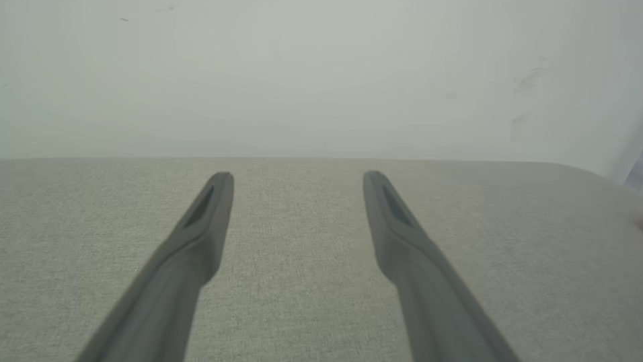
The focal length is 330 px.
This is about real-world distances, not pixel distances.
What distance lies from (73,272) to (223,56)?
0.437 meters

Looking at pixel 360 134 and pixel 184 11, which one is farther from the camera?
pixel 360 134

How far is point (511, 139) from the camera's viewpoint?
33.09 inches

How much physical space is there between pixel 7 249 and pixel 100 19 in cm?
40.9

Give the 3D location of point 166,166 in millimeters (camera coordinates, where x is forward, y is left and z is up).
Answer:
(427, 204, 19)

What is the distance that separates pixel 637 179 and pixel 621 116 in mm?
266

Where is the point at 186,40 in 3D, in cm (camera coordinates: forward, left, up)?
(54.5, 23.3, 24.4)

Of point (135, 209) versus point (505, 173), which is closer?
point (135, 209)

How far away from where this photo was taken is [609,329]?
0.907 feet

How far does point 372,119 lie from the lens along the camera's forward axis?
714 mm

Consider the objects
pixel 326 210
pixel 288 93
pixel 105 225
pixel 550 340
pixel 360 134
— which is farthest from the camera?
pixel 360 134

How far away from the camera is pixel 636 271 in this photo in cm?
34.9

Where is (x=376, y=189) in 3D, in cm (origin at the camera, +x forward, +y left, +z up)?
(9.5, -1.6, -0.2)

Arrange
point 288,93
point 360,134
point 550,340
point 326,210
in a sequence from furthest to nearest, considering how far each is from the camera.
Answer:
point 360,134
point 288,93
point 326,210
point 550,340

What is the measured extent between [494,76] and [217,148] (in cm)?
62.5

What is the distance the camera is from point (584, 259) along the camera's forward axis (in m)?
0.351

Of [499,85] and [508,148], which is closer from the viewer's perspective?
[499,85]

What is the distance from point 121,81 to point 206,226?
60.3 cm

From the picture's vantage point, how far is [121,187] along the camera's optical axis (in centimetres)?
36.6

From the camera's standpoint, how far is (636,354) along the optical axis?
10.25 inches

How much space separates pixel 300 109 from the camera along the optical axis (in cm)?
66.1

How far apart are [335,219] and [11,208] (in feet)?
1.069

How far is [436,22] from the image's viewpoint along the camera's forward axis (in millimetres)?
634
